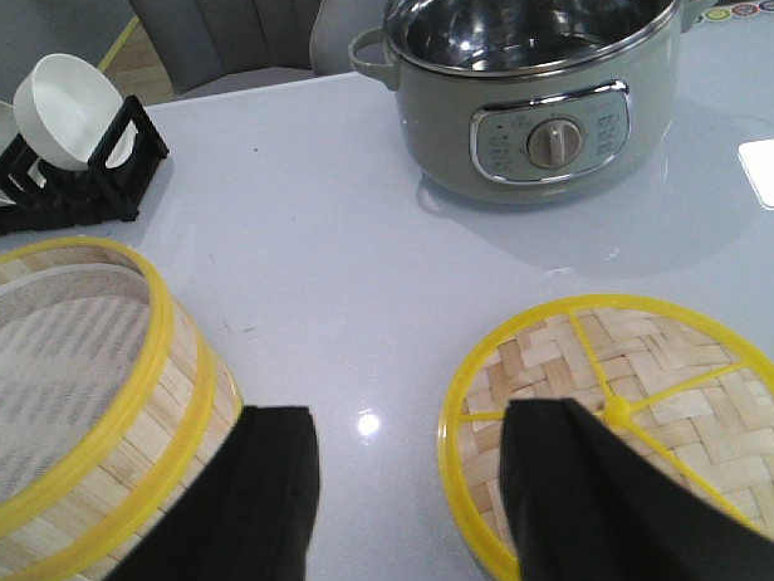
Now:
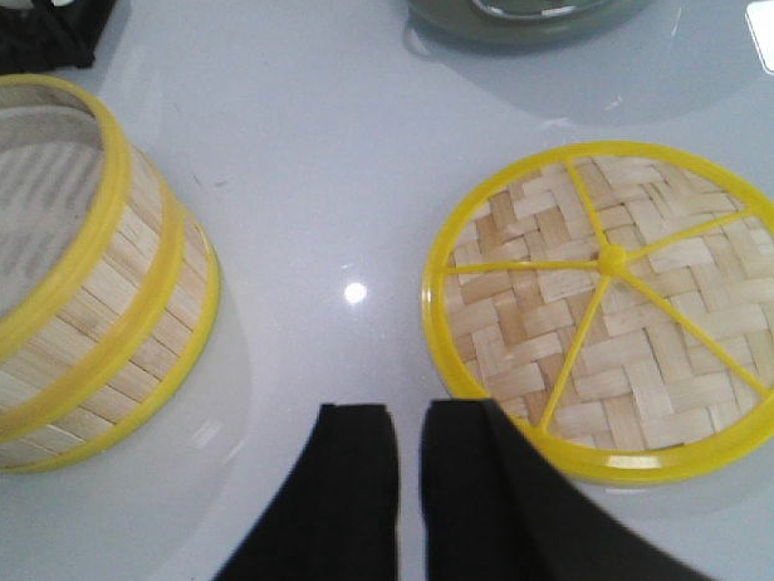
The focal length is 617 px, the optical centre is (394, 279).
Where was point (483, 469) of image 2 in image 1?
on the gripper
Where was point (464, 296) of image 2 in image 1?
[478, 443]
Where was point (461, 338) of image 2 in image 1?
[477, 488]
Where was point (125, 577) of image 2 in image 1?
out of view
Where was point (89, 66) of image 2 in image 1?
[133, 219]
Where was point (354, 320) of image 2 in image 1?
[373, 466]
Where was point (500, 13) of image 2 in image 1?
[503, 180]
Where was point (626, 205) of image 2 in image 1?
[626, 356]
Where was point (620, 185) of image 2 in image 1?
[619, 337]
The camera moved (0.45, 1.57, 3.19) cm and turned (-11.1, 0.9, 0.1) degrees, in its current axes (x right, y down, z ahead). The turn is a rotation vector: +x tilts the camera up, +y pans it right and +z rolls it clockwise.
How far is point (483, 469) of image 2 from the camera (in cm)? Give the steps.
Match in image 1: it moves with the camera, so can't triangulate
Depth ≈ 9.4 cm
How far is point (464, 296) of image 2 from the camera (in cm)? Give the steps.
Match in image 1: (478, 443)
Lens distortion: small
Without the rotation = (478, 443) rotated by (11.1, -0.9, -0.1) degrees = (466, 319)
Parallax in y = 319 - 296 = 23 px
Pixels from centre = 319 - 279 = 40 px
Depth = (focal length * move down - pixels from centre * move ahead) / parallax = (617 * 1.57 - 40 * 3.19) / 23 = (968.69 - 127.6) / 23 = 841.09 / 23 = 36.6 cm
